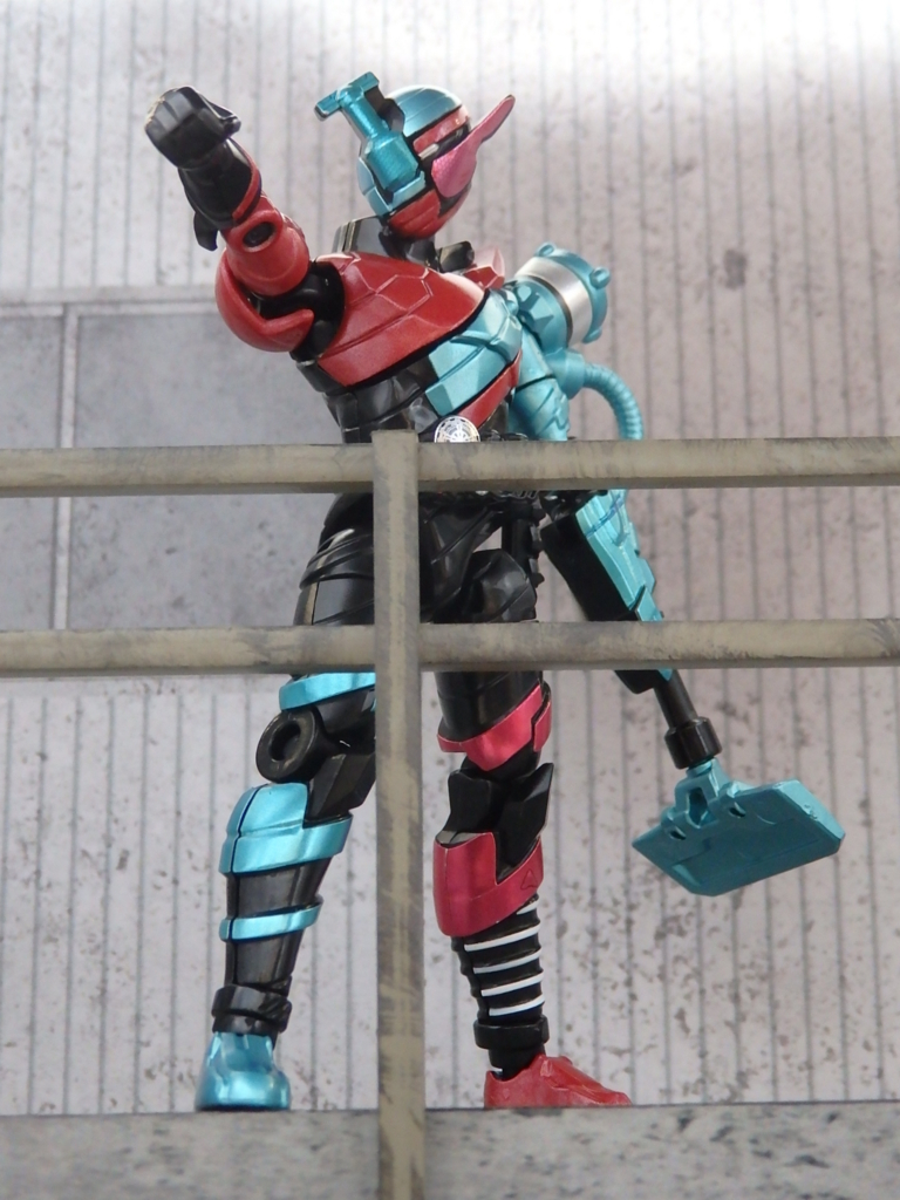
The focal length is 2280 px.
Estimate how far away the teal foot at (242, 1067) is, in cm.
27.7
